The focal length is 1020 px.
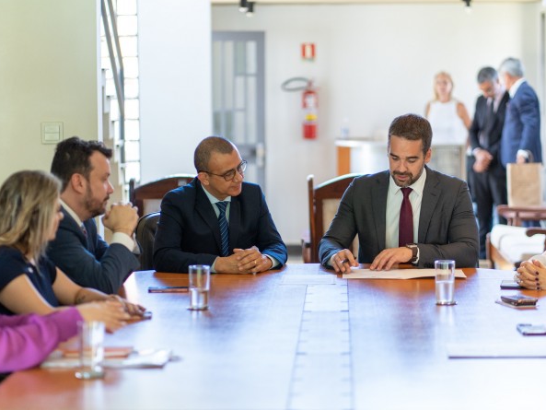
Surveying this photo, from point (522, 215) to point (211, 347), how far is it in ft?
16.2

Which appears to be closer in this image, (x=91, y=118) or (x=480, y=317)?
(x=480, y=317)

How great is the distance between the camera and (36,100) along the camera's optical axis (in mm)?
5733

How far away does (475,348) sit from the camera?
254 centimetres

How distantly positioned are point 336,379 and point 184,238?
2033mm

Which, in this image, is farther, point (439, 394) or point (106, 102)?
point (106, 102)

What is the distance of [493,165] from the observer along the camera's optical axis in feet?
29.6

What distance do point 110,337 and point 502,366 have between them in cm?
102

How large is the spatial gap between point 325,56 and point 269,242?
6.52 metres

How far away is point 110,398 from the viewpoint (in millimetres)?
2128

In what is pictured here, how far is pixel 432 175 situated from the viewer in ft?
13.9

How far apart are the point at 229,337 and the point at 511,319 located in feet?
2.78

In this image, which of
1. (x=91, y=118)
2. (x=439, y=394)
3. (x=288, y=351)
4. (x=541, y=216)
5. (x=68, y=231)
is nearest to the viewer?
(x=439, y=394)

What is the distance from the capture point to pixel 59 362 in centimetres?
239

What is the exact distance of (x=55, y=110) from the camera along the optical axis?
18.9 feet

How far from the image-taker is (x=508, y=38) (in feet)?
34.2

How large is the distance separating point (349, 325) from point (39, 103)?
133 inches

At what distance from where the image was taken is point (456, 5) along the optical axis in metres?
10.5

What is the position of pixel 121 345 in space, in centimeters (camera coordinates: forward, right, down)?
(260, -39, 36)

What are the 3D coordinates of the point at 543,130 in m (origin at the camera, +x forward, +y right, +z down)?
(9.90, 2.63, -0.73)

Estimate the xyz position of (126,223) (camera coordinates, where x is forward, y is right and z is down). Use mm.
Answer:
(3583, -515, 65)

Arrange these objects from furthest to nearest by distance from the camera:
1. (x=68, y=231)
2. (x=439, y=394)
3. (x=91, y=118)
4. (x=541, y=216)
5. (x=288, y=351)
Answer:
1. (x=541, y=216)
2. (x=91, y=118)
3. (x=68, y=231)
4. (x=288, y=351)
5. (x=439, y=394)
